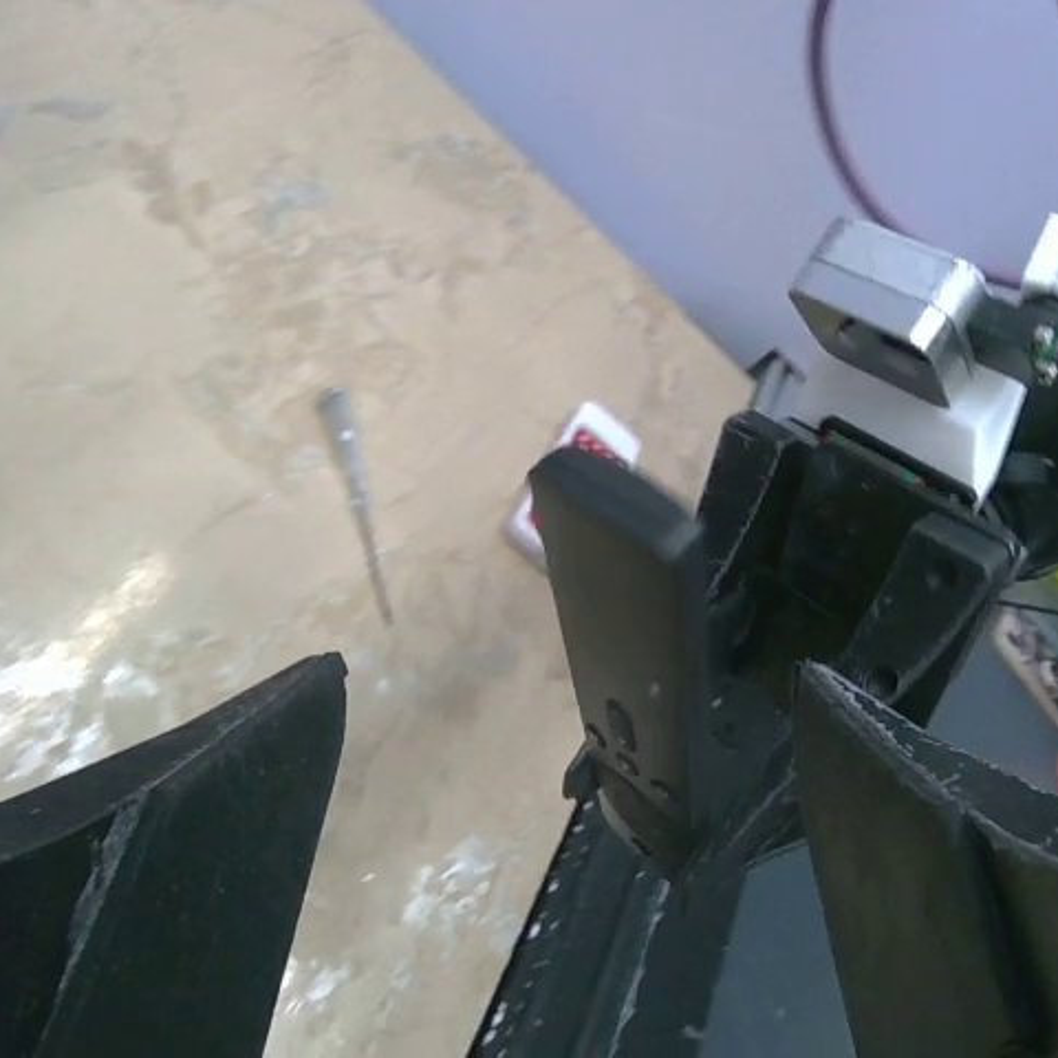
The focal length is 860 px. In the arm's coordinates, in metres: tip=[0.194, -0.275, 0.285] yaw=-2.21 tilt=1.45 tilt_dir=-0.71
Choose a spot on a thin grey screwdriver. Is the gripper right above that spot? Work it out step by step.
Thin grey screwdriver: at (336, 408)
Going straight down, the gripper lands at: (196, 916)
Gap right in the image ~ 0.007 m
Gap up in the image ~ 0.263 m
Image right, in the arm's axes = (cos(yaw), sin(yaw)) = (cos(-2.21), sin(-2.21)) = (-0.597, -0.803)
Image up, in the arm's axes = (-sin(yaw), cos(yaw)) = (0.803, -0.597)
Move = gap right * image right + gap up * image up = 0.007 * (-0.597, -0.803) + 0.263 * (0.803, -0.597) = (0.207, -0.163) m
Goal = tip + move = (0.194, -0.275) + (0.207, -0.163) = (0.401, -0.438) m
Distance to move = sqrt(0.207**2 + (-0.163)**2) = 0.263 m
Lined up (within 0.02 m)? 0.263 >= 0.02, so no
